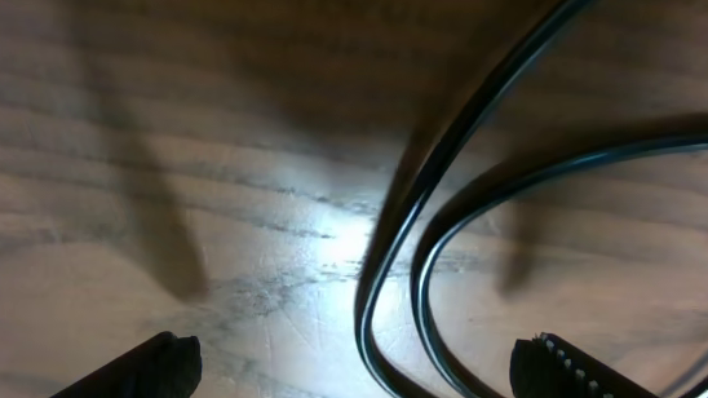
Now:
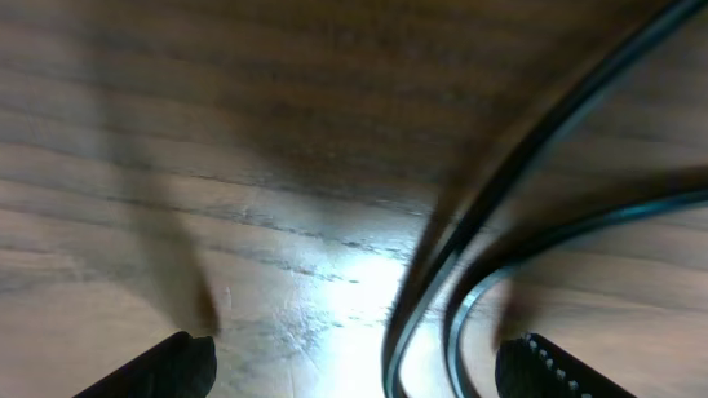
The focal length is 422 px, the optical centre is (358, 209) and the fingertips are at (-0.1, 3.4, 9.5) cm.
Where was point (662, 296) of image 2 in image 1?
[610, 246]
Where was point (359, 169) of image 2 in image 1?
[326, 125]
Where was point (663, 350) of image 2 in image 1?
[616, 299]
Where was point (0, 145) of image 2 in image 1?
out of view
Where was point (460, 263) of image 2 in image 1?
[423, 218]
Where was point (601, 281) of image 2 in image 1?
[555, 232]
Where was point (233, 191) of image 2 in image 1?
[208, 150]
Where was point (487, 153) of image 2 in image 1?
[444, 109]
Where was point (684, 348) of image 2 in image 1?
[634, 296]
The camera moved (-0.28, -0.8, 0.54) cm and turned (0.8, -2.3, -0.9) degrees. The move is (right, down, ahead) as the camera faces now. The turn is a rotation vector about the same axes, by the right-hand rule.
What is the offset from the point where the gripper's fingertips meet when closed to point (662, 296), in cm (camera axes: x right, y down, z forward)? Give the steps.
Same point in image 1: (610, 246)
Lens distortion: small
Corrected for the turn = (610, 246) rotated by (-0.8, 2.3, 0.9) degrees = (633, 257)
Shift in y = 257 - 296 = -39 px
Pixels from centre = 257 - 209 = 48 px
Depth = (focal length * move down - pixels from centre * move ahead) / shift = (422 * (-0.8) - 48 * 0.54) / (-39) = (-337.6 - 25.92) / (-39) = -363.52 / (-39) = 9.3 cm
Right of the camera = (x - centre x) * depth / focal length = (662 - 358) * 9.3 / 422 = 6.7 cm
Down from the camera = (y - centre y) * depth / focal length = (296 - 209) * 9.3 / 422 = 1.9 cm
Offset = (right, down, depth) - fingertips = (6.7, 1.9, 9.3) - (-0.1, 3.4, 9.5) = (6.8, -1.5, -0.2) cm
Between the fingers? no
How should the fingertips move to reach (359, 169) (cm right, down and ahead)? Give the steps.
Same point in image 1: (326, 125)
Lens distortion: small
Corrected for the turn = (326, 125) rotated by (-0.8, 2.3, 0.9) degrees = (344, 131)
Shift in y = 131 - 169 = -38 px
Pixels from centre = 131 - 209 = -78 px
Depth = (focal length * move down - pixels from centre * move ahead) / shift = (422 * (-0.8) - (-78) * 0.54) / (-38) = (-337.6 - (-42.12)) / (-38) = -295.48 / (-38) = 7.8 cm
Right of the camera = (x - centre x) * depth / focal length = (359 - 358) * 7.8 / 422 = 0.0 cm
Down from the camera = (y - centre y) * depth / focal length = (169 - 209) * 7.8 / 422 = -0.7 cm
Offset = (right, down, depth) - fingertips = (0.0, -0.7, 7.8) - (-0.1, 3.4, 9.5) = (0.1, -4.1, -1.7) cm
Between the fingers? no
